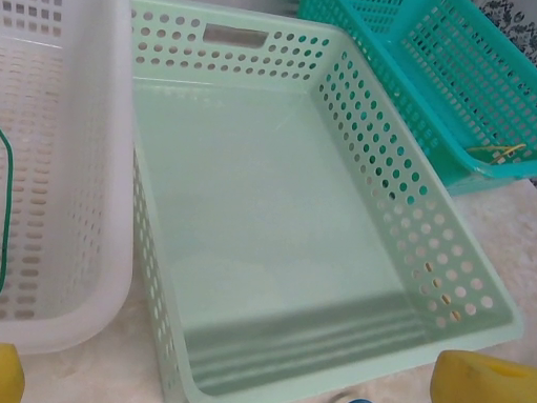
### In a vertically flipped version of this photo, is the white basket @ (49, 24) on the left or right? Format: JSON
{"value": "left"}

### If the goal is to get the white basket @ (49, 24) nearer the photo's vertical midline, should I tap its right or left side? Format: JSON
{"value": "left"}

